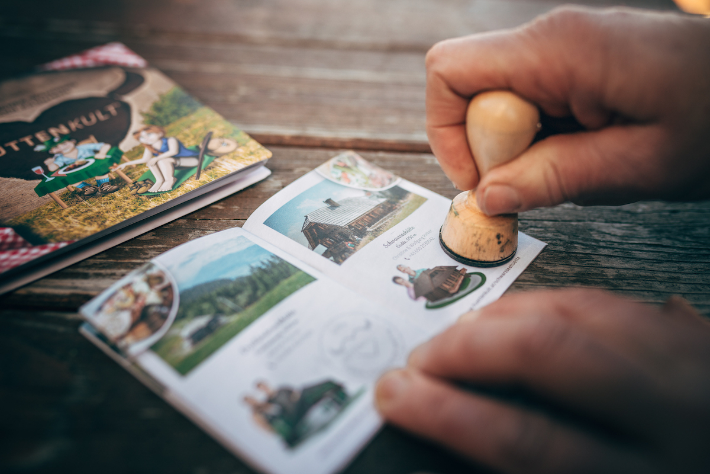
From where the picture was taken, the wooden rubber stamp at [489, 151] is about 19.5 centimeters away.
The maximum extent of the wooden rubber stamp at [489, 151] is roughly 8.0 centimeters.
